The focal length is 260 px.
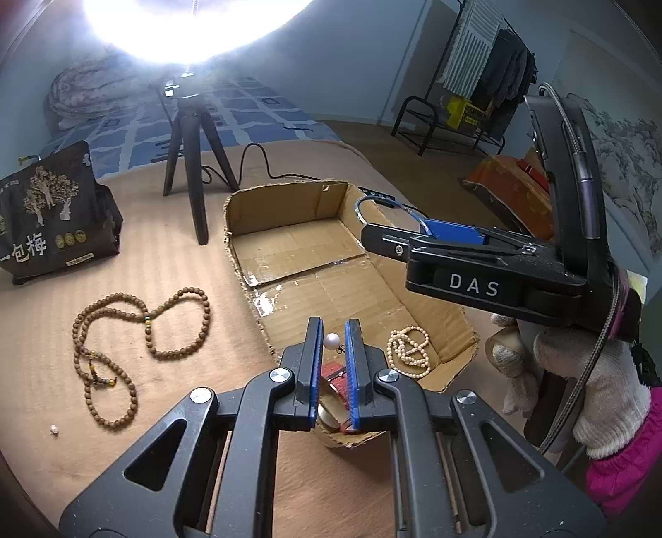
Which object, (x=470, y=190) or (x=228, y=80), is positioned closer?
(x=228, y=80)

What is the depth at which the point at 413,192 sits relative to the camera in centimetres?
121.9

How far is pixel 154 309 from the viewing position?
0.211 metres

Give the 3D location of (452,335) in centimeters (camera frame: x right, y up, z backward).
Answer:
(12.3, -7.6, -23.3)

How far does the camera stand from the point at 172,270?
246 mm

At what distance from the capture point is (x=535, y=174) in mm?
1264

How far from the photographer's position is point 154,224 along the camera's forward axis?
11.05 inches

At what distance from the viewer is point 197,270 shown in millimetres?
257

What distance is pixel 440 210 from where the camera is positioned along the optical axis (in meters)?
1.177

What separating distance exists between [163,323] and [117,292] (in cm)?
7.6

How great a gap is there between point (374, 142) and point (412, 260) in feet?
5.583

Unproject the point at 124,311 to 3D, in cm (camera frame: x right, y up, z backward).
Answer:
(-21.2, -5.2, -19.3)

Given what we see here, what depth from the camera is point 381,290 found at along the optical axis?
29.4 centimetres

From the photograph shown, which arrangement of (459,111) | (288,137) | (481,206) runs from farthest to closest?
(459,111) → (481,206) → (288,137)

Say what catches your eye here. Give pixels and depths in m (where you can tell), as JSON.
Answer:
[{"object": "round white pearl earring", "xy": [332, 340]}, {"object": "ribbed tan blanket", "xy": [174, 265], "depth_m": 0.252}]

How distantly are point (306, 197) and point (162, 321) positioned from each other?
0.729 ft

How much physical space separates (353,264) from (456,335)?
0.147 m

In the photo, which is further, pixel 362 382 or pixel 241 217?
pixel 241 217
